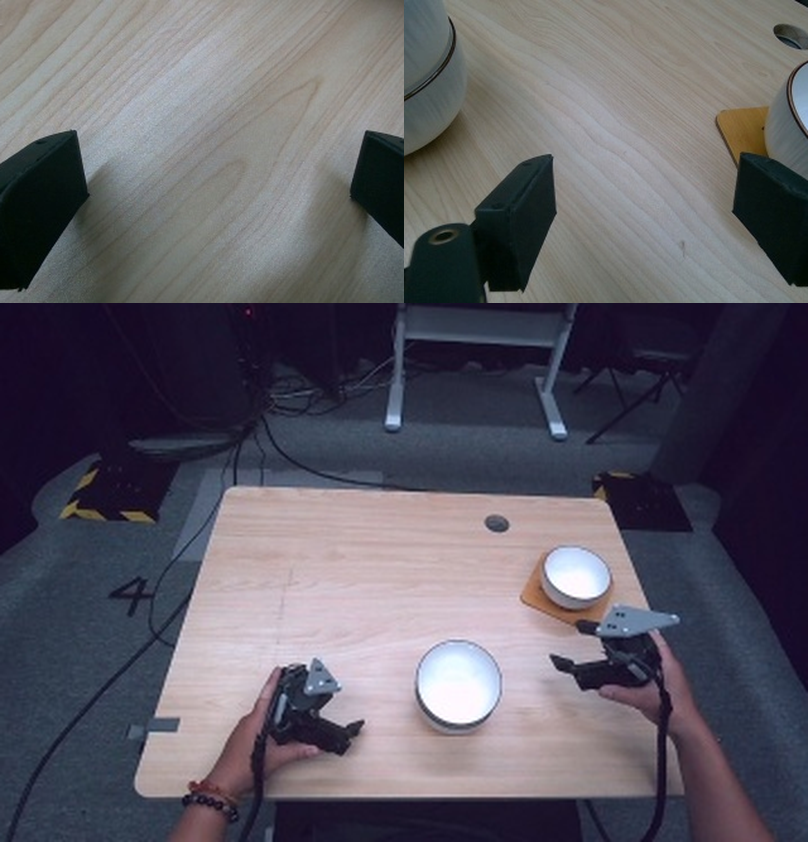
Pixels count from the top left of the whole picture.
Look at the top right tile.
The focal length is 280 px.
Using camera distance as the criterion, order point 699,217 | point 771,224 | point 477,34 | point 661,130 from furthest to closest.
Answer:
1. point 477,34
2. point 661,130
3. point 699,217
4. point 771,224

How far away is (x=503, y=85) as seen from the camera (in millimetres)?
229

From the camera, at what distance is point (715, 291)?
0.521 ft

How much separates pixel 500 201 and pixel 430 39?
11.0 cm

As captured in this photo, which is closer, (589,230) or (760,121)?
(589,230)

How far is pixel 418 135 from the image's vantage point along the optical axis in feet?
0.51

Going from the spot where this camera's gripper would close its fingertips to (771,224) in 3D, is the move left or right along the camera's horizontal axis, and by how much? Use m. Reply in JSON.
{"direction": "right", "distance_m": 0.032}

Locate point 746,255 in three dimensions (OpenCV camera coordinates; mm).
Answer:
(91, 67, 171)

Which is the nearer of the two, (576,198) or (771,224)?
(771,224)

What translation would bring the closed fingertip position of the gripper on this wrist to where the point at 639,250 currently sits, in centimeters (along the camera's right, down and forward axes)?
(0.5, 5.5, 5.6)

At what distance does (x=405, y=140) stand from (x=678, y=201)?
164 mm

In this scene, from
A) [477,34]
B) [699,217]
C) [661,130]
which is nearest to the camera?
[699,217]

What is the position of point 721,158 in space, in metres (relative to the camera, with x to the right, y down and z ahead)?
(0.091, 0.005, 0.209)

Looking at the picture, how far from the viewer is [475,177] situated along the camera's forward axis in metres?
0.18

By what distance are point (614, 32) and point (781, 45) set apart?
0.20 metres

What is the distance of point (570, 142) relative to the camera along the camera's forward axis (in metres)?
0.20

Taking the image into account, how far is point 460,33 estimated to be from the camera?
0.26m

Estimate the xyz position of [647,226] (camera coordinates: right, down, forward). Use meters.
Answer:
(0.027, 0.049, 0.176)

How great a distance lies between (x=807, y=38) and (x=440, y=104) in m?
0.39

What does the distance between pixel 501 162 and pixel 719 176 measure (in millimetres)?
156

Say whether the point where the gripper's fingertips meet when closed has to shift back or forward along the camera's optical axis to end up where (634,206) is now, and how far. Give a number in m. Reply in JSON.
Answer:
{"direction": "forward", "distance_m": 0.071}

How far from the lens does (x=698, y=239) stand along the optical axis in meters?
0.17

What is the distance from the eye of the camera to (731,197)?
19.2cm

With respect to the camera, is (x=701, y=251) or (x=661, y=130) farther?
(x=661, y=130)

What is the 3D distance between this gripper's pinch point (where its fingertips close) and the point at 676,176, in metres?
0.09

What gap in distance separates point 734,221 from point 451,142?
0.20 m

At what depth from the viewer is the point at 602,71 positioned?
249 mm
